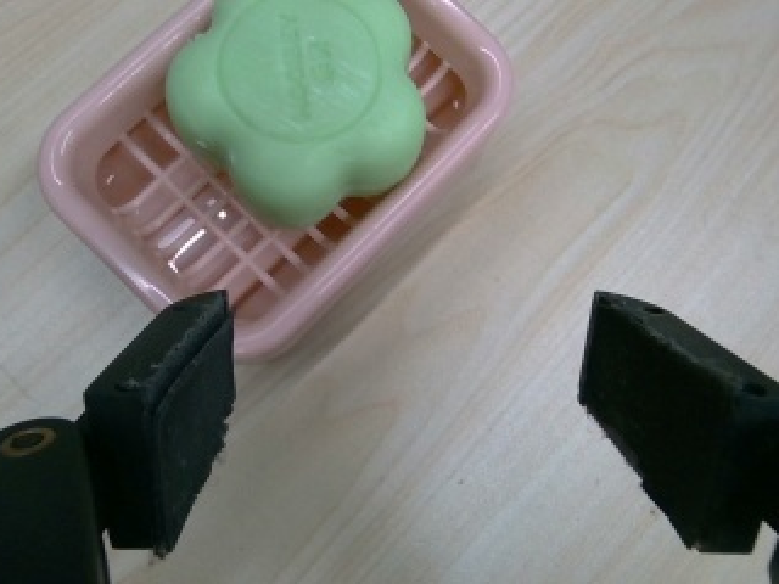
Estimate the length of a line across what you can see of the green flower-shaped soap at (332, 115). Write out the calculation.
True span: about 6.3 cm
Edge pixels: (171, 115), (424, 115)
Span in the image = 424 - 171 = 253 px
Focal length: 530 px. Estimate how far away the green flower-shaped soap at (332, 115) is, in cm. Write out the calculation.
Distance from the camera = focal length * true span / span in the image = 530 * 6.3 / 253 = 13.2 cm
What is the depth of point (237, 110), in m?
0.125
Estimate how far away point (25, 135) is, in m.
0.169
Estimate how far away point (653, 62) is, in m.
0.192
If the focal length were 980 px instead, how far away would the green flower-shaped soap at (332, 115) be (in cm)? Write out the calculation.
Distance from the camera = focal length * true span / span in the image = 980 * 6.3 / 253 = 24.4 cm
